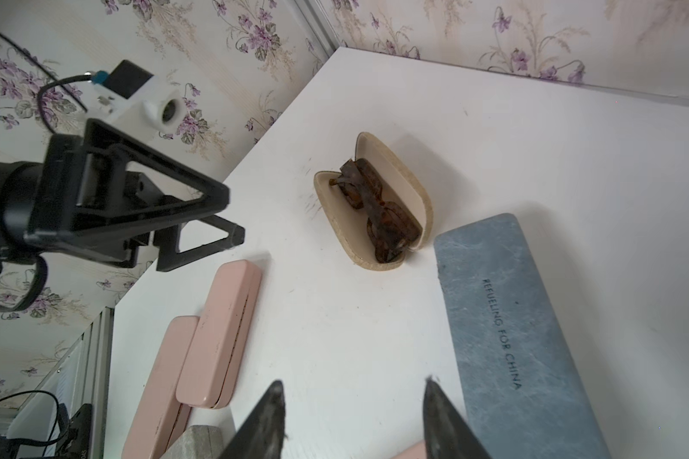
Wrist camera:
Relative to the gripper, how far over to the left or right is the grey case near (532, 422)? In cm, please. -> Looks like 10.4 cm right.
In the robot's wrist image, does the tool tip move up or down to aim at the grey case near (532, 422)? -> Should be down.
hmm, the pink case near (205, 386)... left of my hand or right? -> Left, no doubt.
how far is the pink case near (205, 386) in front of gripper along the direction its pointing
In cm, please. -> Something like 15.0 cm.
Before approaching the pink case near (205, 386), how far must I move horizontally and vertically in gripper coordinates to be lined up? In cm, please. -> Go 15.5 cm left and 19.6 cm down.
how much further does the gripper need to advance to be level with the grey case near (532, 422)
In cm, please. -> 3.8 cm ahead.
